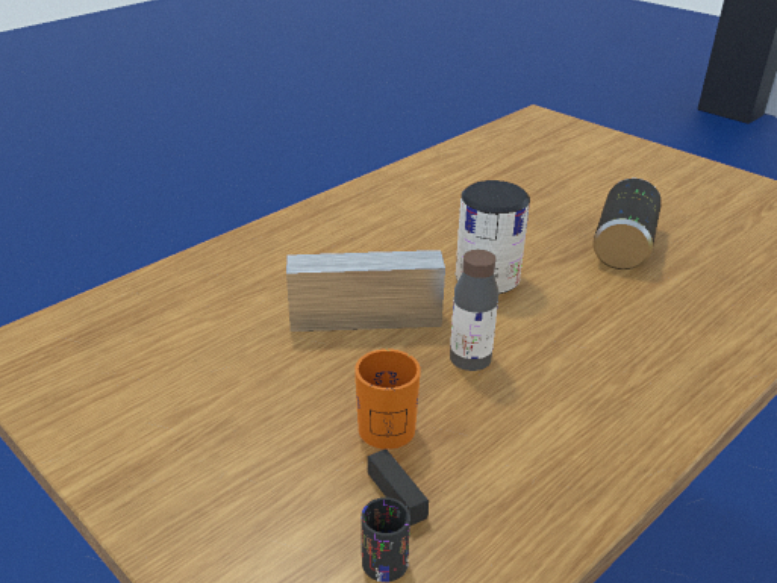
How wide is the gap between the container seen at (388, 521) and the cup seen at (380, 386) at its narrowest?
10 cm
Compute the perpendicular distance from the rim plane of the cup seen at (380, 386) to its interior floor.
7 cm
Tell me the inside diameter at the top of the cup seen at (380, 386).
5 cm
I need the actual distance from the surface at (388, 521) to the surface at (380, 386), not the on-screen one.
15 cm
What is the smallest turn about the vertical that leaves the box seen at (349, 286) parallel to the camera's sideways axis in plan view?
4 deg
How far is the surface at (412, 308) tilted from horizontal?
90 deg
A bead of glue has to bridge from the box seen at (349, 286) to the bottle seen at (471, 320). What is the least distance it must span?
4 cm
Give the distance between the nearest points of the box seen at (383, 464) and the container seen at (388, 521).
2 cm
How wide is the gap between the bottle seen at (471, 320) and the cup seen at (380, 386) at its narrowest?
9 cm
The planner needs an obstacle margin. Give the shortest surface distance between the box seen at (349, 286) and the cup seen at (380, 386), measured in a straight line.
13 cm
